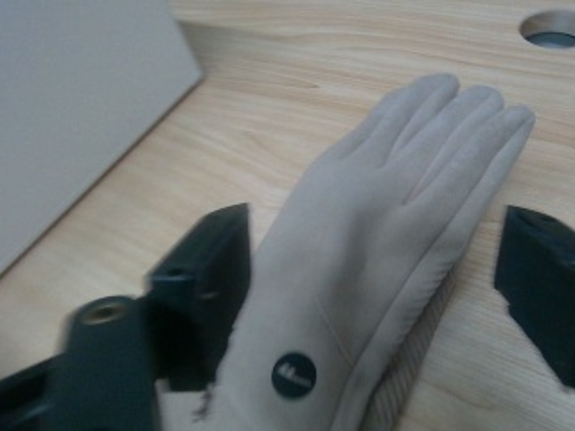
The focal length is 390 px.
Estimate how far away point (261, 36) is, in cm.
33.6
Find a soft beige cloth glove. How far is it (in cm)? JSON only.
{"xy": [363, 246], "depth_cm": 15.8}
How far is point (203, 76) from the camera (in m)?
0.314
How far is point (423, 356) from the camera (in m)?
0.161
